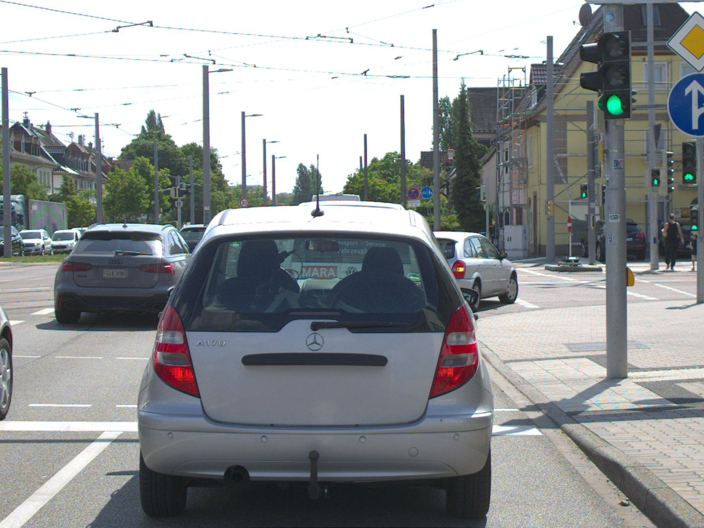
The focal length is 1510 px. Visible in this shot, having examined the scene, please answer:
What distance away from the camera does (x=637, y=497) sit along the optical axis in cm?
829

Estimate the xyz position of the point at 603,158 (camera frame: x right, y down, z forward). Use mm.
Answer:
(11042, -4606, 66338)

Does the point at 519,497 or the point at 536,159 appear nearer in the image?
the point at 519,497

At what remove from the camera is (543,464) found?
30.8 feet

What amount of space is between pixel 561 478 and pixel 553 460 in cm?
76

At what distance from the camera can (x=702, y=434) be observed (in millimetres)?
10152

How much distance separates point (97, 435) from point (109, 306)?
421 inches

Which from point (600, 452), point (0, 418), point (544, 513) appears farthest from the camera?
point (0, 418)

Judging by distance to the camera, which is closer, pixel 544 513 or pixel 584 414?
pixel 544 513

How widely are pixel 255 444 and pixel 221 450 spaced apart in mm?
158

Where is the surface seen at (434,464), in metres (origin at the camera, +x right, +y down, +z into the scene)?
(0.37, 0.90, 6.79)

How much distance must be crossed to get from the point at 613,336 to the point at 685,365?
4.52 meters

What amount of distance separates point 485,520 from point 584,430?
3.72 meters

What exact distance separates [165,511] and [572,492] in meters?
2.48

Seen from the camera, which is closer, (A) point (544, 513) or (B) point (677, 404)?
(A) point (544, 513)

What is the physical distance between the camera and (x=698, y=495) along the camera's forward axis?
776 cm

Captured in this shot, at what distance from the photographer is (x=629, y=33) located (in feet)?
217

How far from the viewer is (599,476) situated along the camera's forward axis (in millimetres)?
9019

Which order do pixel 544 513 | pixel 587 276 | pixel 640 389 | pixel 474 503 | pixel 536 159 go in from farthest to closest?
pixel 536 159 > pixel 587 276 > pixel 640 389 > pixel 544 513 > pixel 474 503

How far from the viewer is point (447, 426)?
6884 millimetres

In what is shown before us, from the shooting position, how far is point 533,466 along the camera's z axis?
30.4 feet

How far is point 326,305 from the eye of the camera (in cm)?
782

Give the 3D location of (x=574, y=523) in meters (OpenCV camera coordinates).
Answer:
(1.13, 1.30, 7.63)
